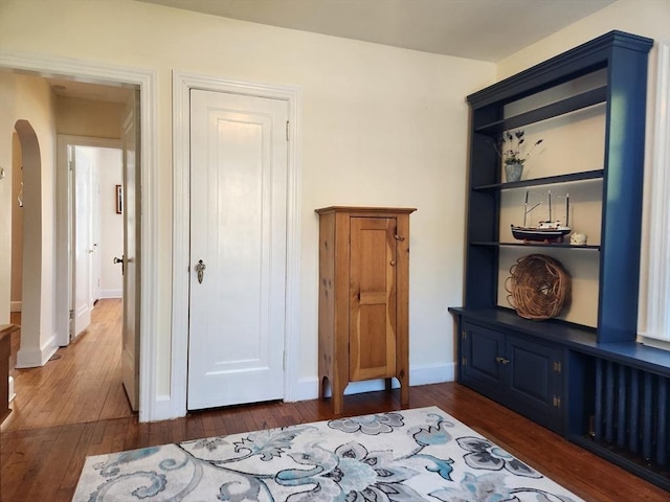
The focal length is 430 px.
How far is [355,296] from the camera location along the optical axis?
2.80 m

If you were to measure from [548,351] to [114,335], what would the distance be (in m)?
4.45

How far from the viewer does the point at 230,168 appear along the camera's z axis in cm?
282

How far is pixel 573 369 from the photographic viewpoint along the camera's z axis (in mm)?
2453

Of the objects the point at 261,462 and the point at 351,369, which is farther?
the point at 351,369

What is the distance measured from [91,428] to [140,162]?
160 cm

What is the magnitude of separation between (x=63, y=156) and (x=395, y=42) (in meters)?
3.28

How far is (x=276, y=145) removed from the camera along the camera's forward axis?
2.92m

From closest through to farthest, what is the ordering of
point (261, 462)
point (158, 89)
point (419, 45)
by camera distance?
point (261, 462) → point (158, 89) → point (419, 45)

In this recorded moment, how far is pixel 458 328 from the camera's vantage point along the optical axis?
3.44 metres

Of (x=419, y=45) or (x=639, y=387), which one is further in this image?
(x=419, y=45)

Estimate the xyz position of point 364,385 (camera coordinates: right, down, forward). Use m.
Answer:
(0.22, 0.99, 3.19)

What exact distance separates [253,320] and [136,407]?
0.89m

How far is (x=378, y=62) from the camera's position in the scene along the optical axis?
126 inches

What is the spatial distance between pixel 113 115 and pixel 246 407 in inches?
125

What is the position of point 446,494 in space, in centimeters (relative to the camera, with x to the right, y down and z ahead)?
(49, 107, 190)

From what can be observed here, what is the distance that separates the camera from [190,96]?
2717mm

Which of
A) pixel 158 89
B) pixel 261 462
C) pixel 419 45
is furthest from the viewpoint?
pixel 419 45

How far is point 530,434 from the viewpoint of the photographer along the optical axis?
2.53m

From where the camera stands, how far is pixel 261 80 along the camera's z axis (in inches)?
113

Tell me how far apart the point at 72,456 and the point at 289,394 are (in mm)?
1287

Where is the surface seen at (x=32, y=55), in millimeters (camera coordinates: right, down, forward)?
(-1670, -1080, 2393)

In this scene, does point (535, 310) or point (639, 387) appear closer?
point (639, 387)
